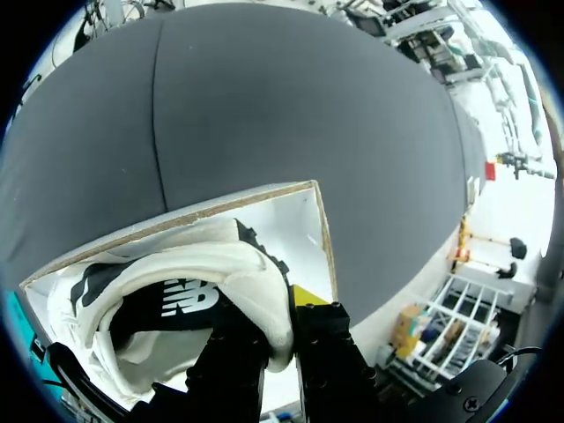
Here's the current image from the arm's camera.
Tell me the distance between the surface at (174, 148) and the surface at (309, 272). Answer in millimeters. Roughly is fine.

roughly 192 millimetres

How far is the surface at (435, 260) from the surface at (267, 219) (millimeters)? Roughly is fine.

roughly 3288 millimetres

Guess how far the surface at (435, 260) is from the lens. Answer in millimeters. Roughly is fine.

roughly 2181 millimetres

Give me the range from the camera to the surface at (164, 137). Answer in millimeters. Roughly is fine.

roughly 169 millimetres

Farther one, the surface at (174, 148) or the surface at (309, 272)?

the surface at (174, 148)

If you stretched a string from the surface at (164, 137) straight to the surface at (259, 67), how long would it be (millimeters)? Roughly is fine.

roughly 159 millimetres

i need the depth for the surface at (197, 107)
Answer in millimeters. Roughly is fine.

roughly 178 millimetres

